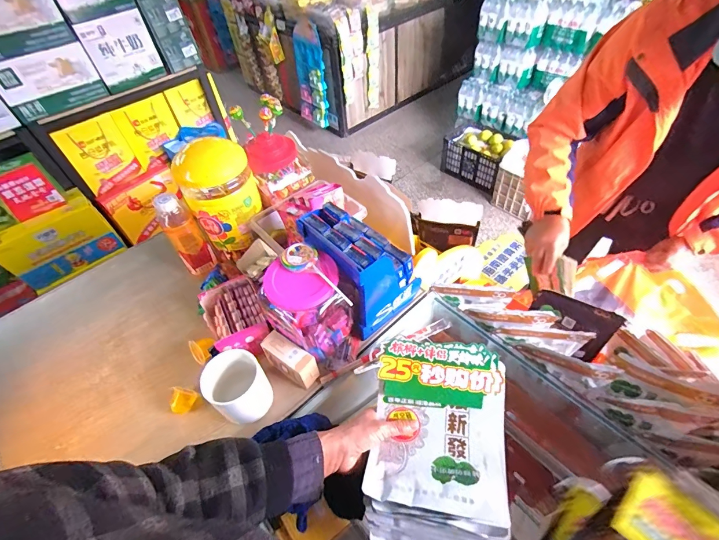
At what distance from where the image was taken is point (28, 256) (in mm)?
1544

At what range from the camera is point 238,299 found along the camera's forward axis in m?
0.679

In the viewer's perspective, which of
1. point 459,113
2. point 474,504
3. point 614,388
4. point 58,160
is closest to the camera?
point 474,504

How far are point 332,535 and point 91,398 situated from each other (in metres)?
0.472

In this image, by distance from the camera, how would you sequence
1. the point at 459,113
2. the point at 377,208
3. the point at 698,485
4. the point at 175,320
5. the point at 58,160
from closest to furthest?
the point at 698,485, the point at 175,320, the point at 377,208, the point at 58,160, the point at 459,113

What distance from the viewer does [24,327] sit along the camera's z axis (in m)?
0.750

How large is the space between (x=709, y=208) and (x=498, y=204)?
132.6 centimetres

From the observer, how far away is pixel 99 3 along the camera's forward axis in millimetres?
1427

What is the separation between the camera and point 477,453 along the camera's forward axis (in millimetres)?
486

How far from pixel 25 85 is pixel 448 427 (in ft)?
6.347

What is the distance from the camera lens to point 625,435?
22.08 inches

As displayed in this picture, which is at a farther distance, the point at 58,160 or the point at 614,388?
the point at 58,160

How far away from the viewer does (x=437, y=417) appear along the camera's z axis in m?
0.525

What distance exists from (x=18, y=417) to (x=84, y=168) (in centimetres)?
150.0

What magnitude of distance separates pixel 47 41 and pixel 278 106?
1.356 m

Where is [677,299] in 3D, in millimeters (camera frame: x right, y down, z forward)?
(998, 94, 1120)

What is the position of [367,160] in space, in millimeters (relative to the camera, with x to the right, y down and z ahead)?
(26, -332, 1087)

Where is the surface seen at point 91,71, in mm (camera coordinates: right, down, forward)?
(-1134, -838, 1508)

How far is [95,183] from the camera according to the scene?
5.760 feet

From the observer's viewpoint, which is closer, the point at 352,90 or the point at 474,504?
the point at 474,504

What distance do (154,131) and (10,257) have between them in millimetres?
856

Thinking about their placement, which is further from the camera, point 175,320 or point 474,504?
point 175,320

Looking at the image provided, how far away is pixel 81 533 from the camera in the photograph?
0.646ft
